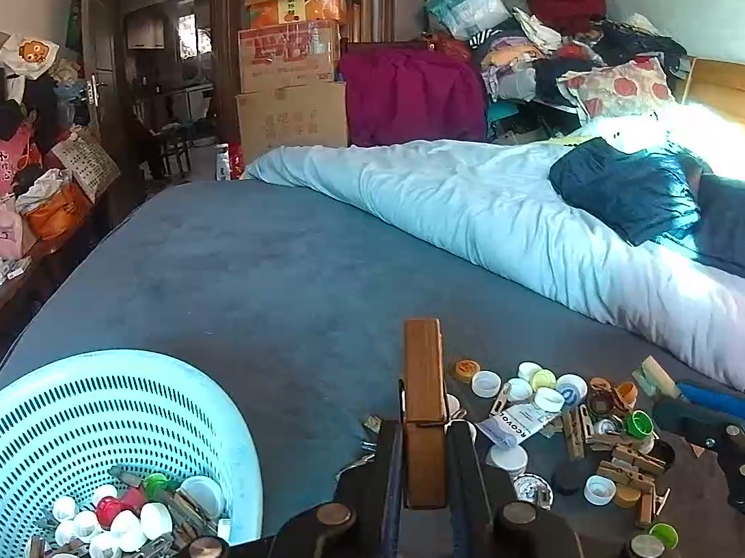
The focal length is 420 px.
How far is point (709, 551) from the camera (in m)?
0.28
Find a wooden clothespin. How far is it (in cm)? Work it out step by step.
Position in the image: (424, 393)
Edges: (404, 413), (446, 413)
Span in the image = 446 - 404 = 42 px
Physical span ≈ 1.2 cm
Distance = focal length · physical span / span in the image = 420 · 1.2 / 42 = 12.0 cm
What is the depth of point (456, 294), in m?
0.63
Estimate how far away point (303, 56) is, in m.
1.35
